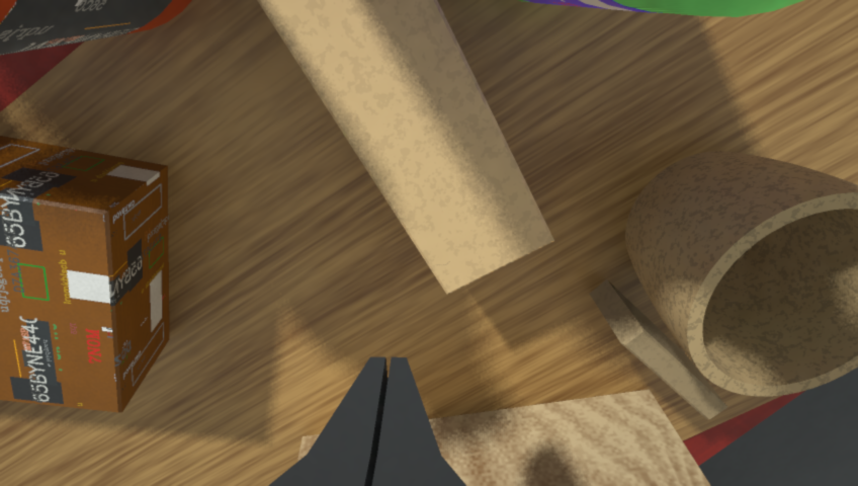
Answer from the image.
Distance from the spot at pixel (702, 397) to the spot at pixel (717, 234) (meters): 0.078 m
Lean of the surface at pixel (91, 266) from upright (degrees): 90°
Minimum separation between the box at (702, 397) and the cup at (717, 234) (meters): 0.006 m
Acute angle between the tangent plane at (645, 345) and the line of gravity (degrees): 90°
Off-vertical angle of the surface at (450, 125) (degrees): 90°
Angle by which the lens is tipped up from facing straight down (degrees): 27°
